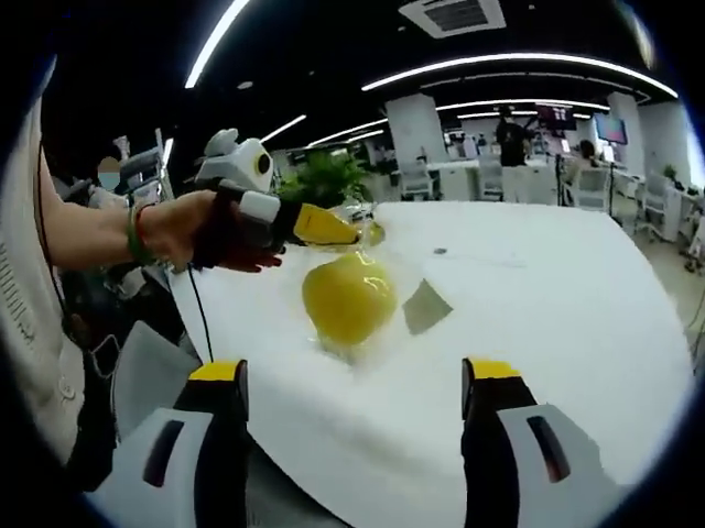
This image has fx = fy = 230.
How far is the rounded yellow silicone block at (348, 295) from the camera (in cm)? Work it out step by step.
True span: about 6.7 cm
Opposite edges: (330, 262), (370, 335)
Span in the image = sqrt((370 - 330)^2 + (335 - 262)^2) = 83 px
Depth = focal length * true span / span in the image = 230 * 6.7 / 83 = 18.6 cm
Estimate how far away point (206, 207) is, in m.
0.180
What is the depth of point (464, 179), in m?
2.775
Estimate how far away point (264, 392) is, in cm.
30.5
